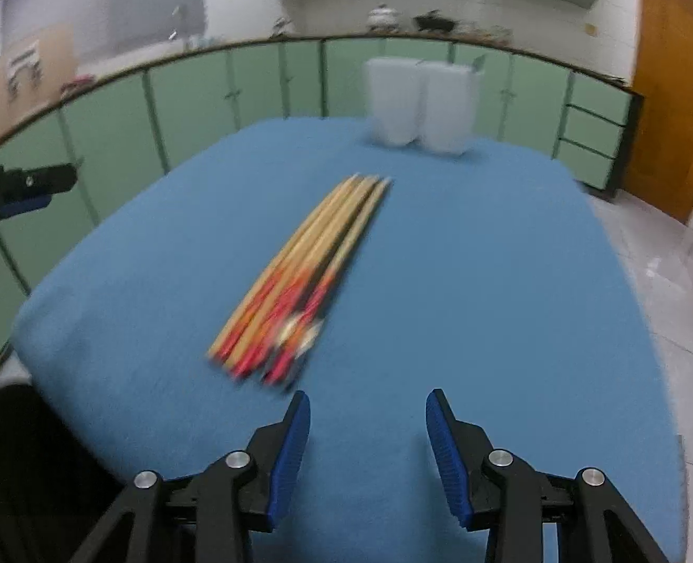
I'd like the distance from the camera to the surface at 298,98. In mm, please. Answer in a sentence.
Answer:
From the lens, the surface at 298,98 is about 1964 mm away.
I'd like the distance from the camera to the surface at 541,135. In mm, please. Answer in a sentence.
Answer:
From the lens, the surface at 541,135 is about 1568 mm away.
I'd like the distance from the camera to the surface at 236,303. In mm, please. Answer in a sentence.
Answer:
From the lens, the surface at 236,303 is about 198 mm away.
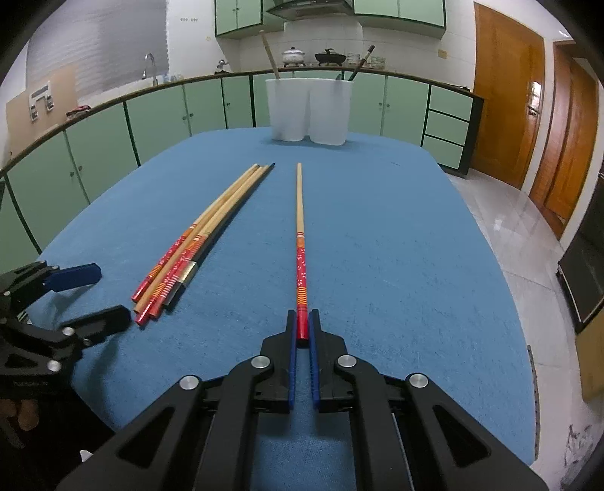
I'd like the distance from the camera to the surface at 466,154. In mm, please. Answer in a sentence.
Answer:
From the lens, the surface at 466,154 is about 1469 mm away.
I'd like the distance from the camera to the surface at 408,90. In mm, please. Answer in a sentence.
Answer:
From the lens, the surface at 408,90 is about 1364 mm away.
I'd like the distance from the camera to the surface at 408,195. In mm, please. Answer in a sentence.
Answer:
From the lens, the surface at 408,195 is about 243 mm away.
